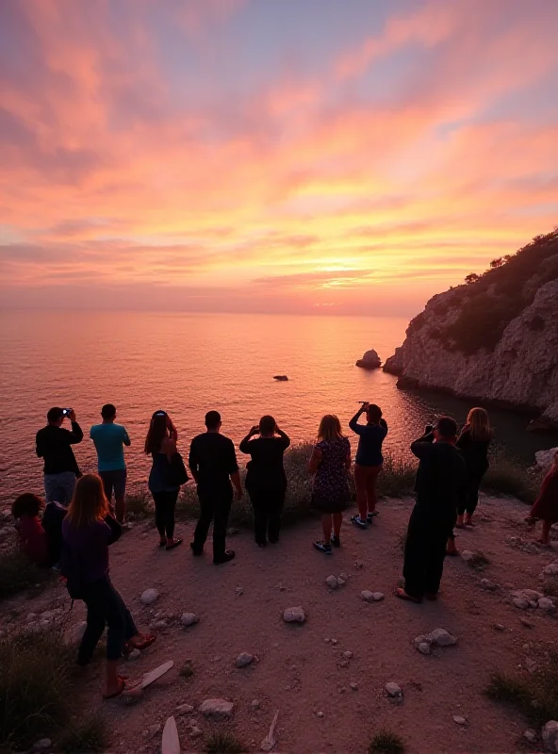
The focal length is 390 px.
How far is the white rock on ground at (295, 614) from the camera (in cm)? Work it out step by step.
Edge pixels: (282, 615), (306, 615)
Real size ~ 35.3 cm
Size in pixels = 306 - 282 = 24 px
Distance from the camera = focal length * real size / size in pixels = 390 * 35.3 / 24 = 573.6 cm
